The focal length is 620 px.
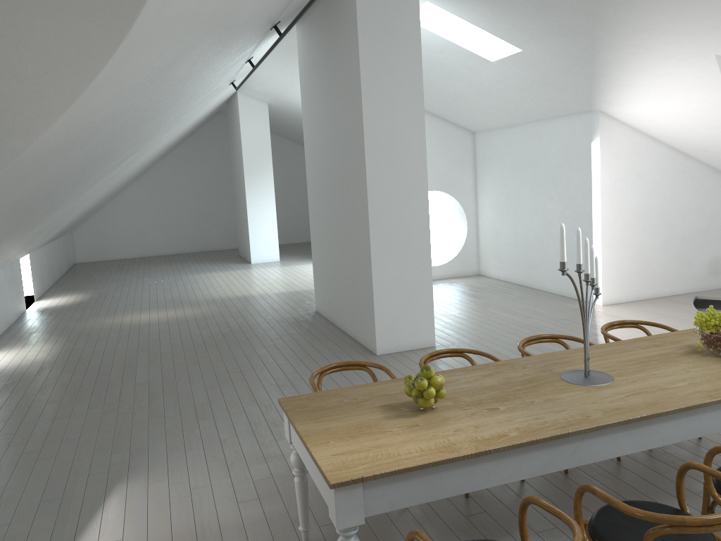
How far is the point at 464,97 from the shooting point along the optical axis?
955cm

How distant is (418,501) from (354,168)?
190 inches

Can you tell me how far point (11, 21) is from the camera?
7.46 ft

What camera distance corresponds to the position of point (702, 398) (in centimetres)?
294

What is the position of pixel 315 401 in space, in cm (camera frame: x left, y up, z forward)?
(23, -77, 321)

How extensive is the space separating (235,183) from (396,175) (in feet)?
35.0

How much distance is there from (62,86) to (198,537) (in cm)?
246

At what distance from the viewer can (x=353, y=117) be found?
677 cm

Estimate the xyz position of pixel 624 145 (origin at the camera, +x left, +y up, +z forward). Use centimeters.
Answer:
(-354, 142, 837)

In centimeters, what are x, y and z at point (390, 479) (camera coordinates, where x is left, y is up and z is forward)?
(-12, -89, 245)

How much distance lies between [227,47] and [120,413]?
332cm

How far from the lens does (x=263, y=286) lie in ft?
38.7

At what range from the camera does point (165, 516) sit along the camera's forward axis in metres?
3.71

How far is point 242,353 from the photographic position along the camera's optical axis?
23.5 feet

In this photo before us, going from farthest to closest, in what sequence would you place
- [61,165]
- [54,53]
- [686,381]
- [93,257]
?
[93,257] → [61,165] → [686,381] → [54,53]

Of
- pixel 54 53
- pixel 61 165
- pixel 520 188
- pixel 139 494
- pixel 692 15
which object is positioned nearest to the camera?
pixel 54 53

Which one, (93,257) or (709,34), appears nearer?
(709,34)

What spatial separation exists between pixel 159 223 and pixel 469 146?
10610mm

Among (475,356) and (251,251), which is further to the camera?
(251,251)

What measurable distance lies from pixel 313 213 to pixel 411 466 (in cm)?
663

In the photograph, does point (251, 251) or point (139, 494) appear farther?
point (251, 251)

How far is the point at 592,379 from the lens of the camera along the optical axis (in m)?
3.25

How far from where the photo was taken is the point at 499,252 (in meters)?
10.9
